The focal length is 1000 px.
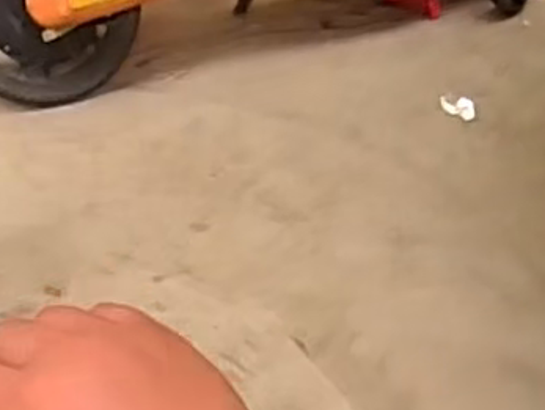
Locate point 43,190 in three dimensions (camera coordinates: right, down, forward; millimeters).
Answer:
(-412, -24, 1811)

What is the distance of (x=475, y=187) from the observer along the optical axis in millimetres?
1875

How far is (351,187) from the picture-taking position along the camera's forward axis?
6.015 feet

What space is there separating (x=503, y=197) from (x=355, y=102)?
442 mm

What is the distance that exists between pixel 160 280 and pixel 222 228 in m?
0.17

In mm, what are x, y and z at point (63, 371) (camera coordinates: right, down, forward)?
(-77, 61, 364)

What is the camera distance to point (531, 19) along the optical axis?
269.1 cm

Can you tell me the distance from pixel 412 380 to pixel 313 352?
170mm

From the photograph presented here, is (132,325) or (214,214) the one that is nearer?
(132,325)

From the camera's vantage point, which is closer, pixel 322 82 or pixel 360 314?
pixel 360 314

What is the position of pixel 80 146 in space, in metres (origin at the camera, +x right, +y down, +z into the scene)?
(-0.366, -0.109, 1.930)

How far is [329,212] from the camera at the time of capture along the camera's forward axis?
5.812 feet

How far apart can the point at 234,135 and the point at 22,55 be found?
1.575ft

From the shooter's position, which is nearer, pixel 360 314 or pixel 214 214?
pixel 360 314

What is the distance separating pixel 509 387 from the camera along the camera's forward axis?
135.2 cm

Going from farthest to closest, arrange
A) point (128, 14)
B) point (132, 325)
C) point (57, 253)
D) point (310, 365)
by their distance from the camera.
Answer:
point (128, 14) → point (57, 253) → point (310, 365) → point (132, 325)

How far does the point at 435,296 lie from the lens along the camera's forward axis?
146.0cm

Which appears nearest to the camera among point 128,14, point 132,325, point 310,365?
point 132,325

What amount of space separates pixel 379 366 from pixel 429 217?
425 millimetres

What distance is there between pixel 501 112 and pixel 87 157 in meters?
0.89

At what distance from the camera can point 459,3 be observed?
2.77 m

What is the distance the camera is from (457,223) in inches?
69.48

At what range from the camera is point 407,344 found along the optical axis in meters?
1.40
